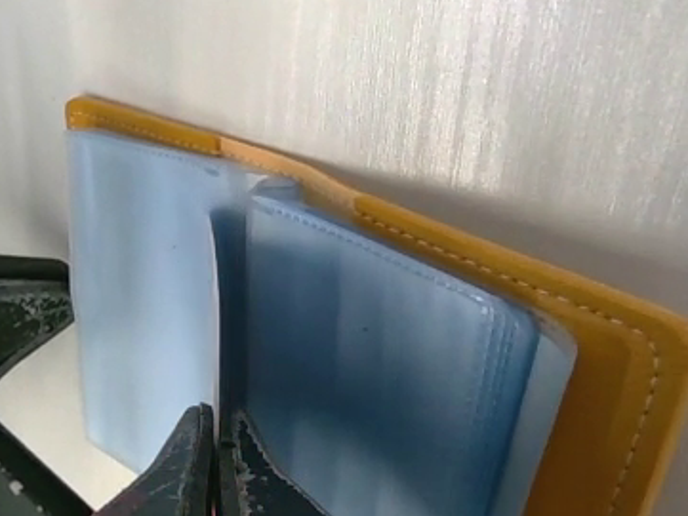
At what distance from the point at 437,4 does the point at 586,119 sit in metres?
0.029

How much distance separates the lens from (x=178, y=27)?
0.160 meters

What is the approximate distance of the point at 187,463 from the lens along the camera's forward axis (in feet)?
0.342

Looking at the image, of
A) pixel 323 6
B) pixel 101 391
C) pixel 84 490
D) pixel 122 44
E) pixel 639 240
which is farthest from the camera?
pixel 84 490

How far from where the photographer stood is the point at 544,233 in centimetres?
11.7

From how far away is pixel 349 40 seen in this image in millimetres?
132

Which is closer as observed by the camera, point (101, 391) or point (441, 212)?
point (441, 212)

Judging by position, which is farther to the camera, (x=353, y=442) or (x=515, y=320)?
(x=353, y=442)

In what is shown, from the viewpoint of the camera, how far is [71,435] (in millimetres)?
245

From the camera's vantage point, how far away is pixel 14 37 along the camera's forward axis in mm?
207

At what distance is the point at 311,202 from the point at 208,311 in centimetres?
3.7

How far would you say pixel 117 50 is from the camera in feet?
0.576

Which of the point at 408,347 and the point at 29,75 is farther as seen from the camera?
the point at 29,75

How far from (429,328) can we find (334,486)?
0.044 metres

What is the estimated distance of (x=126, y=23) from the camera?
0.561 ft

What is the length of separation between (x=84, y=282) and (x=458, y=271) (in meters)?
0.109

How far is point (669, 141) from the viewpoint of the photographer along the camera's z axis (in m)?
0.103

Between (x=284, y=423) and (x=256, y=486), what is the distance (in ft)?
0.168

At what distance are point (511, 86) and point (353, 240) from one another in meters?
0.033

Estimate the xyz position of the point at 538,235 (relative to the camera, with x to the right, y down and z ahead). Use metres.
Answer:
(0.029, -0.003, 0.117)

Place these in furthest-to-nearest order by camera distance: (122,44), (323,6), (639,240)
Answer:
(122,44) → (323,6) → (639,240)

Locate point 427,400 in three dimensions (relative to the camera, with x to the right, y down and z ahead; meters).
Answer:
(0.013, 0.023, 0.121)

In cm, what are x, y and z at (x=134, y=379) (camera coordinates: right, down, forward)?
(-5.4, 3.1, 18.5)
